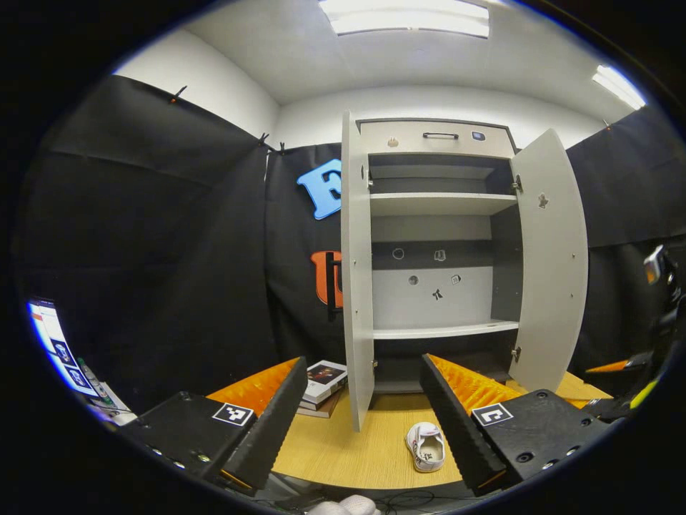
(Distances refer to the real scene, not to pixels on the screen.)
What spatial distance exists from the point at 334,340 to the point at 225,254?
669 millimetres

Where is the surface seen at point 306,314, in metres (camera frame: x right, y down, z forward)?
(-0.178, 0.307, 1.057)

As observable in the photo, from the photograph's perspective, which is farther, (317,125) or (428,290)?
(317,125)

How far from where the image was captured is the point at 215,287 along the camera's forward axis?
2.629ft

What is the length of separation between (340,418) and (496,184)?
3.300ft

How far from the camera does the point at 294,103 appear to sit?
1.559 metres

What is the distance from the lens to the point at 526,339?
1.376 feet

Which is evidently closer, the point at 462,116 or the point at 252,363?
the point at 252,363

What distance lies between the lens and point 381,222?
2.717 feet

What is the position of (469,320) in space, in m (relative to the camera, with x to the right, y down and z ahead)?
(0.478, 0.274, 0.744)

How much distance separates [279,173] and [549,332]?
132.1 centimetres

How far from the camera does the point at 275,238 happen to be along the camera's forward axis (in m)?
1.081

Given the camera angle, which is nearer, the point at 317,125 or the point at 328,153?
the point at 328,153

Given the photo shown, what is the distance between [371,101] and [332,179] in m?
1.041

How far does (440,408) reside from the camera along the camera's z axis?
0.091 metres

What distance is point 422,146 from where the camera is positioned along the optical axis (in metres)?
0.546

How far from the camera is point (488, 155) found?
498 millimetres

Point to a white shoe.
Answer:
(426, 447)
